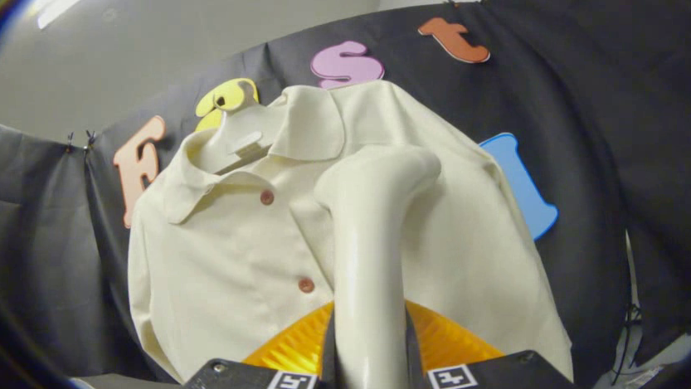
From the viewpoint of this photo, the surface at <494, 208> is 0.222 meters away.
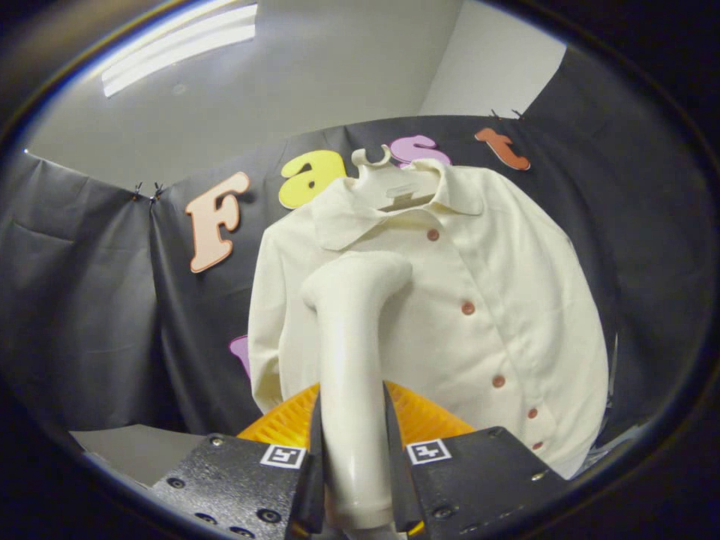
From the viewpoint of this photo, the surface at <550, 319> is 0.219 meters away.
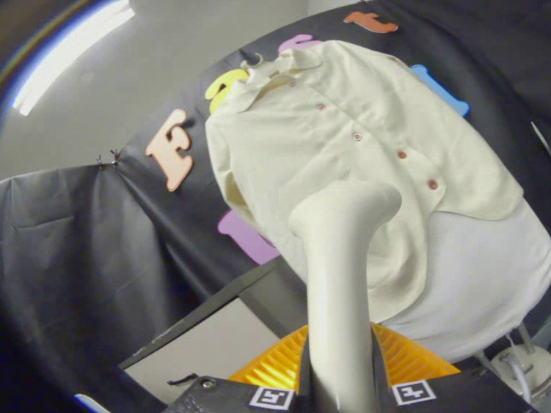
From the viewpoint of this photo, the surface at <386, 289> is 0.311 meters away.
